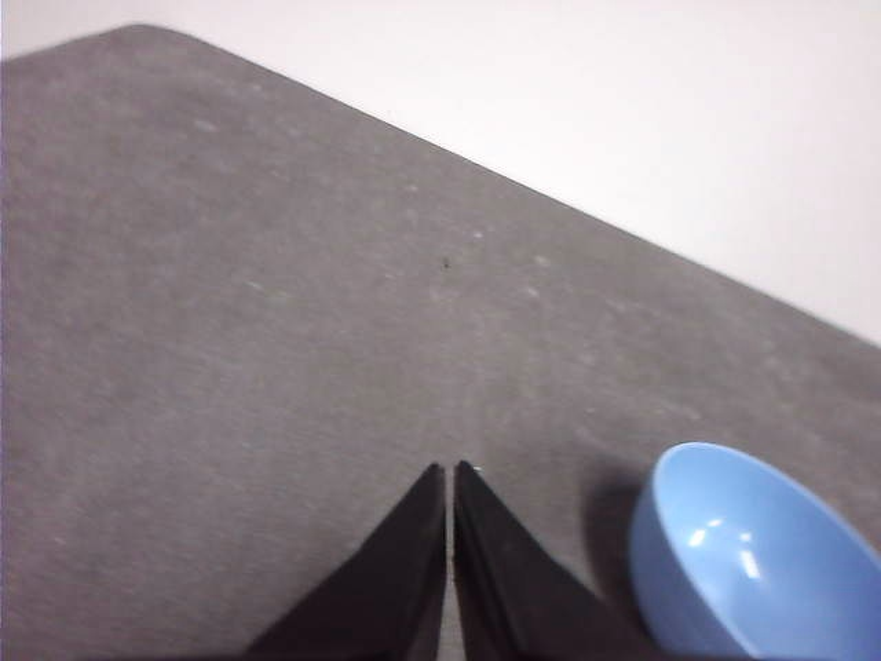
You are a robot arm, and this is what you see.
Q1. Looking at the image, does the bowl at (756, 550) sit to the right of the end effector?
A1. yes

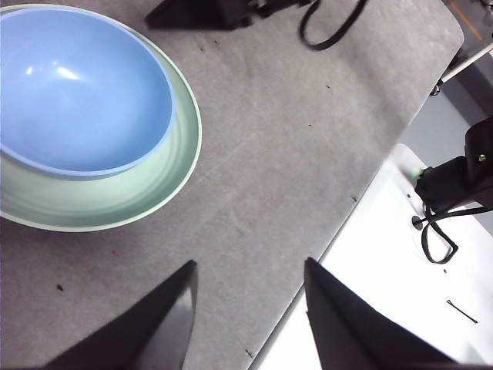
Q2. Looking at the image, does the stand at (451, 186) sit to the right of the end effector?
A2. yes

